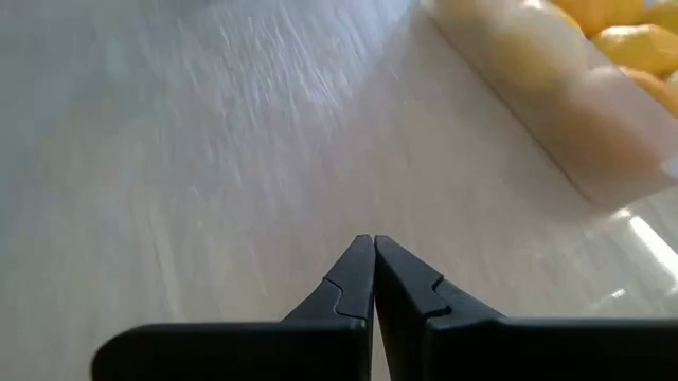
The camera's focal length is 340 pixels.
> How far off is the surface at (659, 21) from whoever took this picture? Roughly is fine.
10 inches.
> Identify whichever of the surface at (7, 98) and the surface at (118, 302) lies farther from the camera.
The more distant is the surface at (7, 98).
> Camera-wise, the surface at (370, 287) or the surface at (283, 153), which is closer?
Closer: the surface at (370, 287)
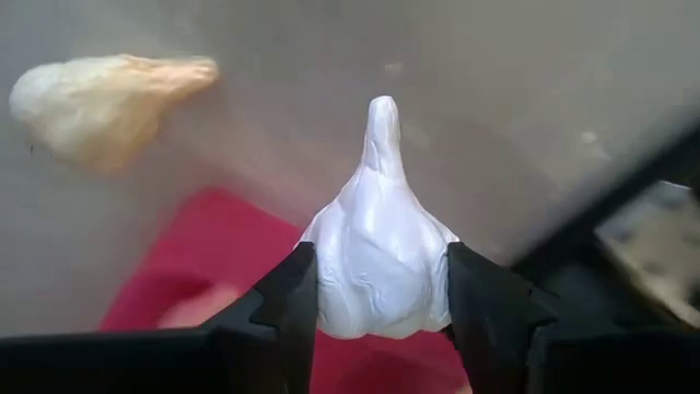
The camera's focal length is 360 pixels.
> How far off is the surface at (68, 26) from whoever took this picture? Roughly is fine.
5 inches.
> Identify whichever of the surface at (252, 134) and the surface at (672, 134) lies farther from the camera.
The more distant is the surface at (672, 134).
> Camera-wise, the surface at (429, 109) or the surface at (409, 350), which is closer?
Closer: the surface at (429, 109)
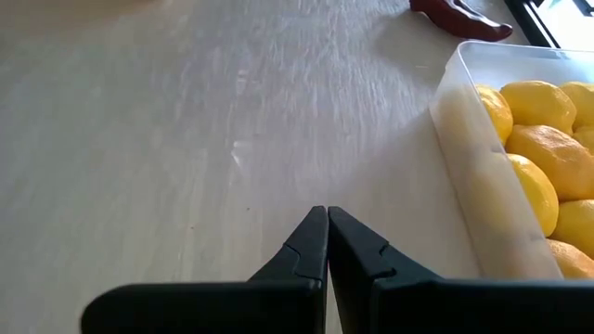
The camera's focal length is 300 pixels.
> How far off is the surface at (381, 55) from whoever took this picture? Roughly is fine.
13 inches.
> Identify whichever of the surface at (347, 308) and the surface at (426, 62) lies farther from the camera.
The more distant is the surface at (426, 62).
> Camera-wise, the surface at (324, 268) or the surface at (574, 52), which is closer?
Closer: the surface at (324, 268)
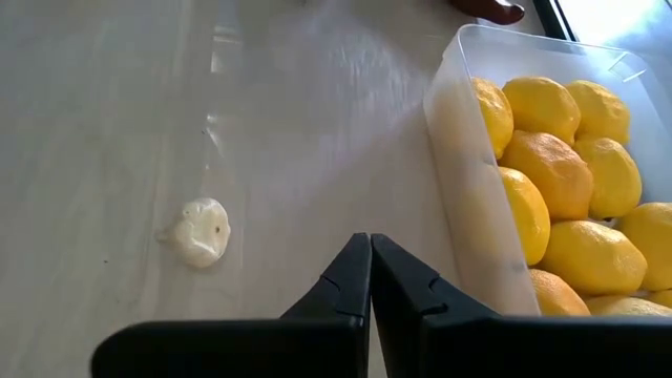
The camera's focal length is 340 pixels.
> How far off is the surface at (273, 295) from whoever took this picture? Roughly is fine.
8 inches.
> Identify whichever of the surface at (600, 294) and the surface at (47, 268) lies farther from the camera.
The more distant is the surface at (600, 294).
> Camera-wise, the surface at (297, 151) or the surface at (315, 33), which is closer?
Closer: the surface at (297, 151)
